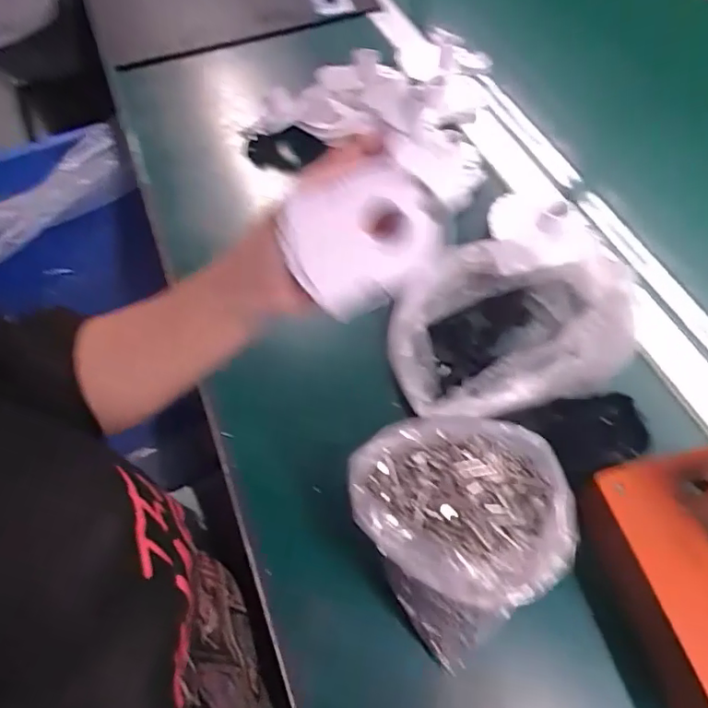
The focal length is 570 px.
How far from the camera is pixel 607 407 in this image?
0.425 metres

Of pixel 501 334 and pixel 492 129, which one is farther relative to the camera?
pixel 492 129

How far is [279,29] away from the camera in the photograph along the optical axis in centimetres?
80.2

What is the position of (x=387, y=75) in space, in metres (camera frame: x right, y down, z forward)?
(0.039, -0.321, 0.657)

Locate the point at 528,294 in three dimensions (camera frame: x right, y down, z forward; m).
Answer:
(0.150, -0.051, 0.488)

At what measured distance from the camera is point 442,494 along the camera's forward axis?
12.78 inches

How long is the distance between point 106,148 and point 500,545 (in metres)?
0.757

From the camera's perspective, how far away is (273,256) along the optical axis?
1.047ft

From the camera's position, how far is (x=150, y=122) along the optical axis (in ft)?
2.065

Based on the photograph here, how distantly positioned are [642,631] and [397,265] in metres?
0.286

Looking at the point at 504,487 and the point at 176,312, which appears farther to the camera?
the point at 176,312

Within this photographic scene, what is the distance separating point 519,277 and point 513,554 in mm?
249

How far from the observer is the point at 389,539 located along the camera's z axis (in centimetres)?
30.5

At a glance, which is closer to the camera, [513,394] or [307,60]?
[513,394]

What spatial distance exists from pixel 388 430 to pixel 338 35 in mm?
620

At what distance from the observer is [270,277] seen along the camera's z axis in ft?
1.076

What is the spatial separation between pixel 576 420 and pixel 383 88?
1.311ft

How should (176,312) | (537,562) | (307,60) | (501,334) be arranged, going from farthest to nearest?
1. (307,60)
2. (501,334)
3. (176,312)
4. (537,562)

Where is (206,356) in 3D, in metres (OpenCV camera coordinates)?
(-0.097, 0.002, 0.376)

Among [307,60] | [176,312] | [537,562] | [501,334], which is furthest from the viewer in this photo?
[307,60]

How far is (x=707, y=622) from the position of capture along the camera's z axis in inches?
12.17

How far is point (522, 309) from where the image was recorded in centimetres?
49.0

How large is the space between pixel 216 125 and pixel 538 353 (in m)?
0.428
